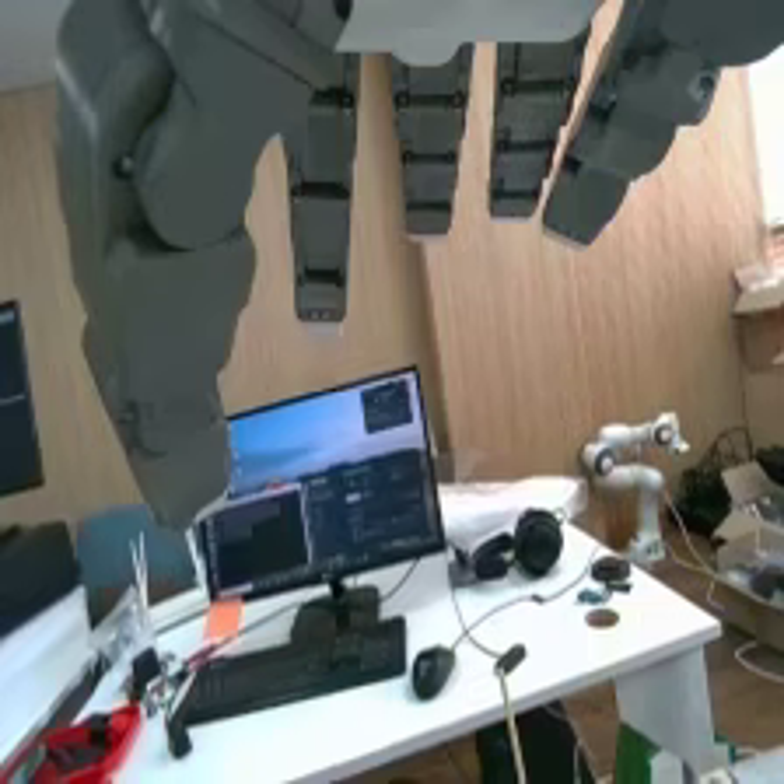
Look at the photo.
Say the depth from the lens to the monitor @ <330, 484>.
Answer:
Around 107.0 cm.
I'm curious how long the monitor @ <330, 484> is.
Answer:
Around 45.2 cm.
